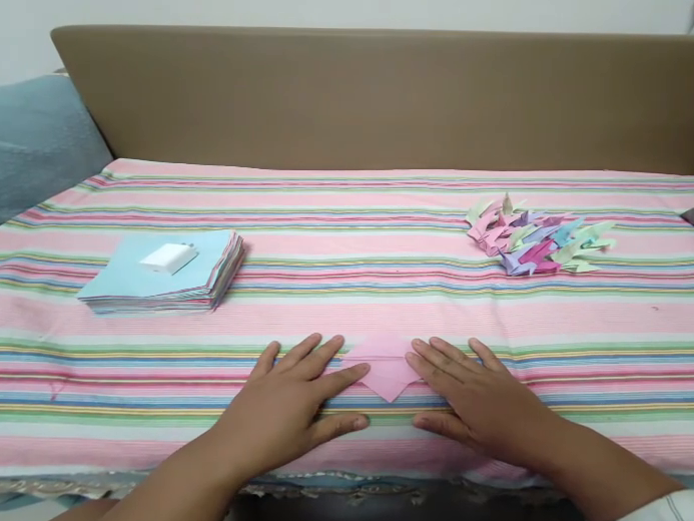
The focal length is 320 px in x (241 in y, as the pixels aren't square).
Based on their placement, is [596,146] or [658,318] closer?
[658,318]

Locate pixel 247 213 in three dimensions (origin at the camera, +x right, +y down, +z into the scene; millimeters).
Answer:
(-180, -119, 605)

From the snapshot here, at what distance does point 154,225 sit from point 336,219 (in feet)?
1.027

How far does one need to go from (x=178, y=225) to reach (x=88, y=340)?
267mm

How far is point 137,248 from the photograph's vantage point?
0.455m

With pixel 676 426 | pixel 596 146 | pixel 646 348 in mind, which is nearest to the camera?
pixel 676 426

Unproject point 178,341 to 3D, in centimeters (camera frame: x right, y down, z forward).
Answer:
(-18.3, 11.4, 39.5)

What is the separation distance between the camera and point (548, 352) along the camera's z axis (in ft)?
1.167

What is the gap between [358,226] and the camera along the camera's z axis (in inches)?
21.53

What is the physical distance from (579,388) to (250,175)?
737mm

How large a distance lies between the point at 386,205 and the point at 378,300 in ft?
0.941

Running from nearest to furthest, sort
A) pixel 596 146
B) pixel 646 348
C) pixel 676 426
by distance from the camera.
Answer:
pixel 676 426, pixel 646 348, pixel 596 146

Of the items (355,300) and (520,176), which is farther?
(520,176)

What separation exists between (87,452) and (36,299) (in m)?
0.256

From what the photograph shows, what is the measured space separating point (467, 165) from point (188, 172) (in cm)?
64.9

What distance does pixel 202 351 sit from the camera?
1.256 ft

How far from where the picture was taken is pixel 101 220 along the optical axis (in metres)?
0.613

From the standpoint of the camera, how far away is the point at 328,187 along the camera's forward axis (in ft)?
2.177

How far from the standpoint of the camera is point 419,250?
49.6 cm

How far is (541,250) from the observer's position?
1.362 ft

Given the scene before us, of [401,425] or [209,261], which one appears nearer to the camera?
[401,425]

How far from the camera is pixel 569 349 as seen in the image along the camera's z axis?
35.3 cm

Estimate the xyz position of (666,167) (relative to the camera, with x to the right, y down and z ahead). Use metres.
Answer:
(0.788, -0.301, 0.676)
